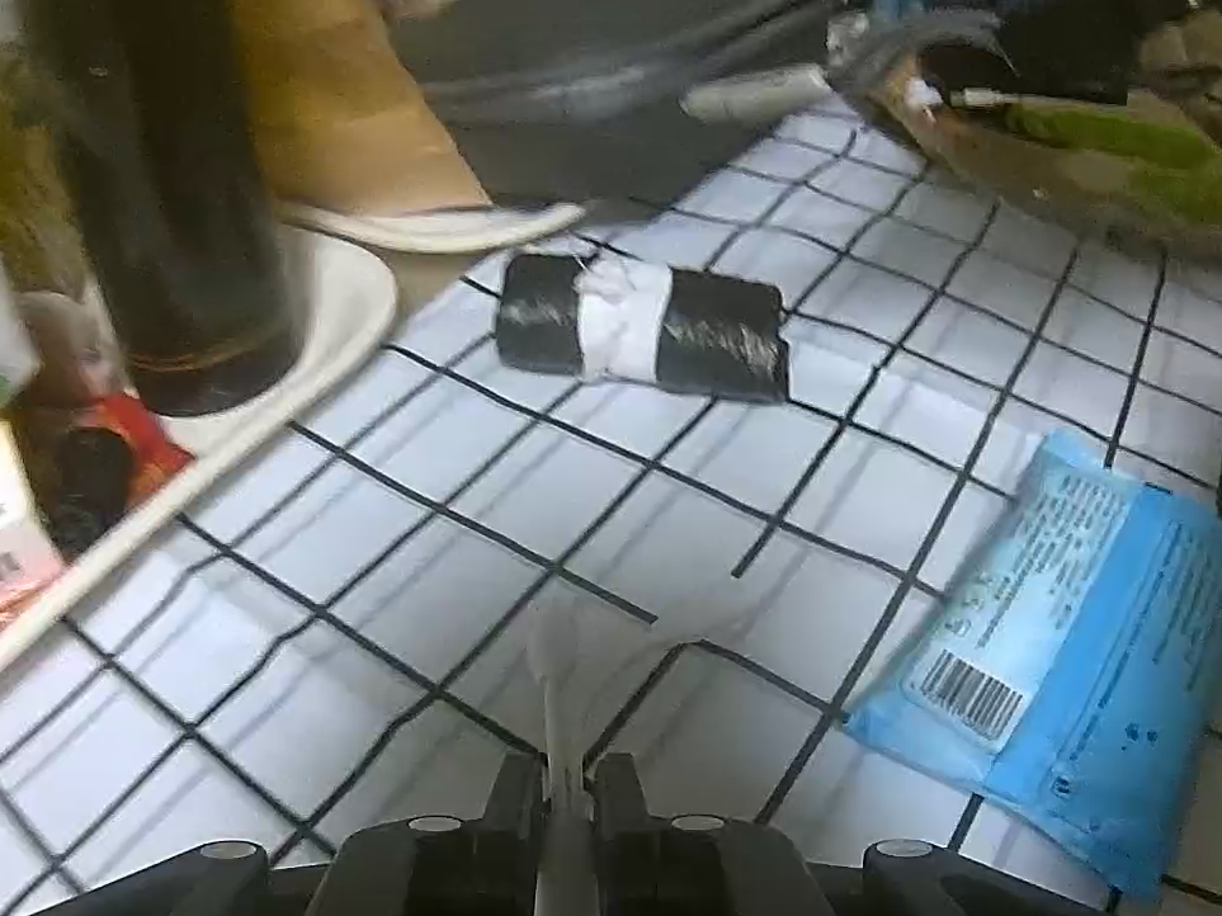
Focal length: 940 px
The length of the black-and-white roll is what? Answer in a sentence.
Tip to tip, the black-and-white roll measures about 8.6 cm.
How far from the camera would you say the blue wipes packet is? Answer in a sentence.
The distance between the camera and the blue wipes packet comes out to 19.7 cm.
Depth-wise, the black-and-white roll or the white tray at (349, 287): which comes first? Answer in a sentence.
In the comparison between the black-and-white roll and the white tray at (349, 287), the closer to the camera is the black-and-white roll.
